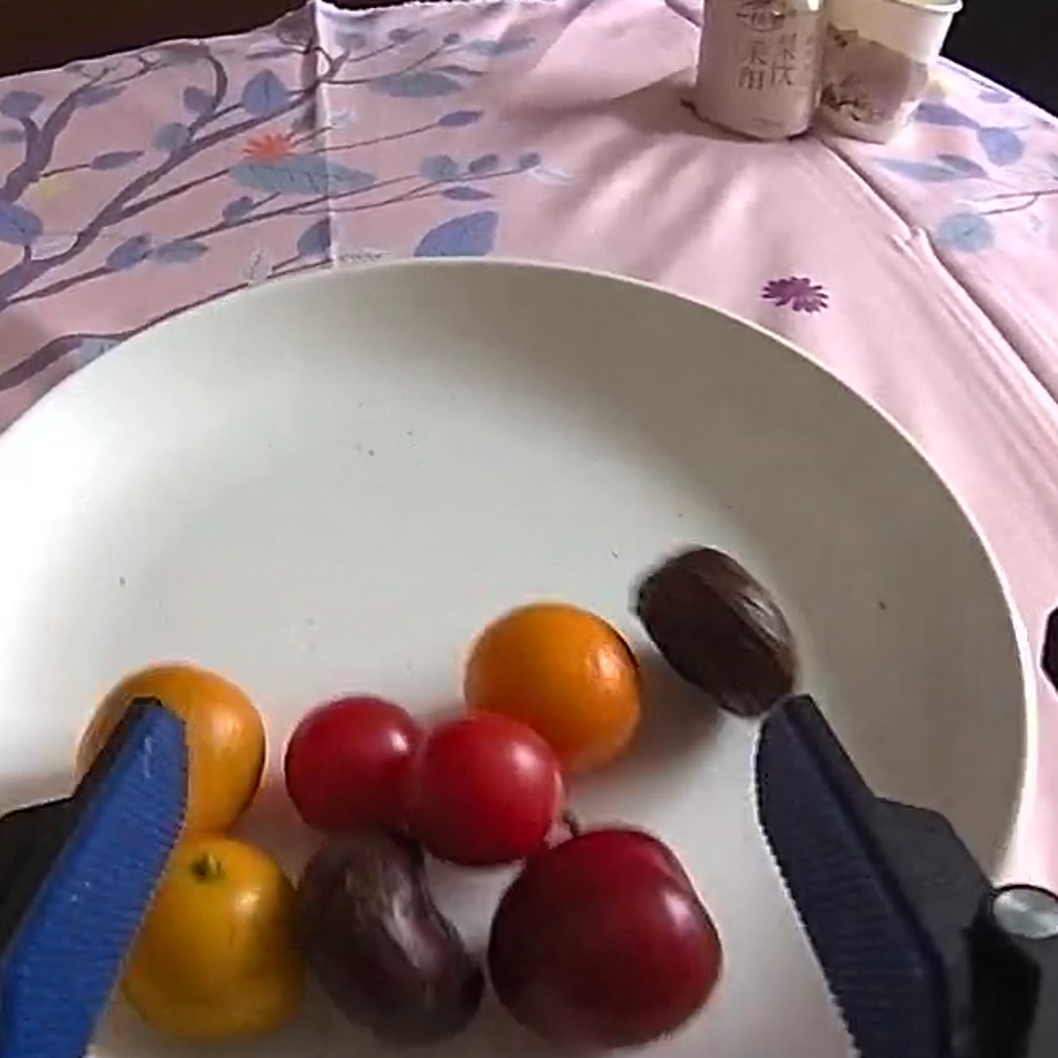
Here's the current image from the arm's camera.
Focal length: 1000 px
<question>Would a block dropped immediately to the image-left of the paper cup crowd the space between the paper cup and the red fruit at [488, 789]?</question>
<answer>yes</answer>
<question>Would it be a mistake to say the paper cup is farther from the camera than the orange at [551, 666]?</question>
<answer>no</answer>
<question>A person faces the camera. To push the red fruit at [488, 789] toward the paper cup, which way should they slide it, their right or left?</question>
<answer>left</answer>
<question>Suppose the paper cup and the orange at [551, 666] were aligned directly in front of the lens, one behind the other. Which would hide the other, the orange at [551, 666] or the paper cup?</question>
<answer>the orange</answer>
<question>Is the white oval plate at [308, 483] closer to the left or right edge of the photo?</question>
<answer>left</answer>
